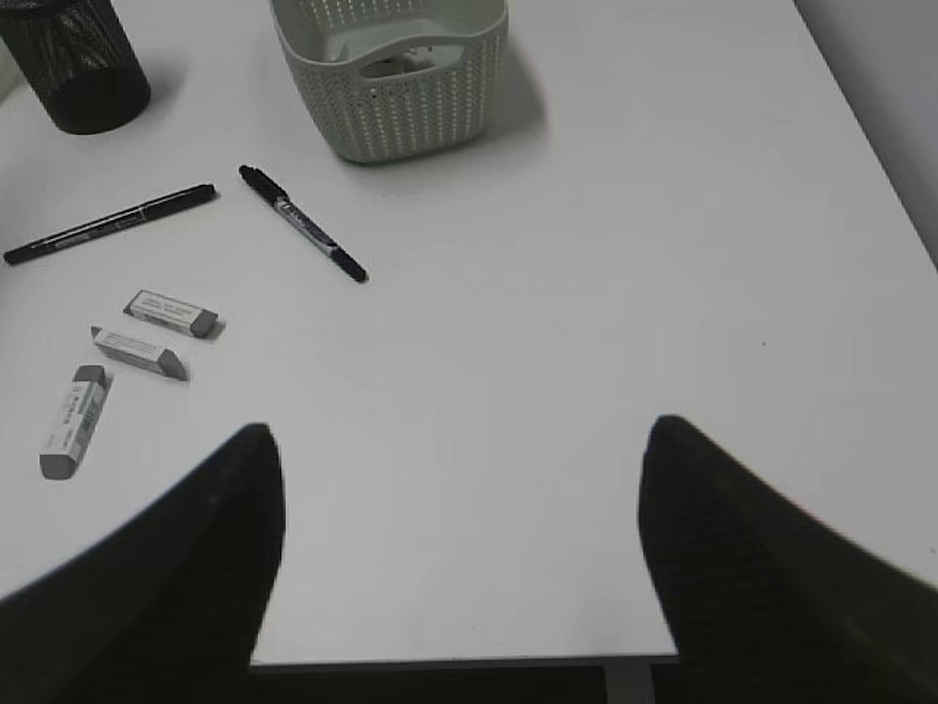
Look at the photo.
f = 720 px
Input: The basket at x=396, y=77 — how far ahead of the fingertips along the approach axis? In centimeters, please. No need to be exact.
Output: Still 38cm.
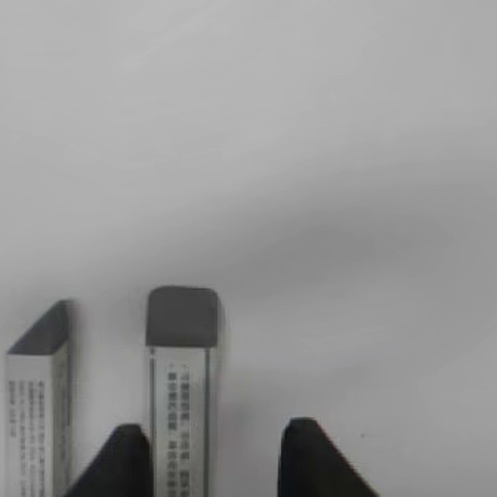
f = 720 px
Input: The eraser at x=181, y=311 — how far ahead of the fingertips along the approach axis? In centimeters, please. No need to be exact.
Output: Still 5cm.
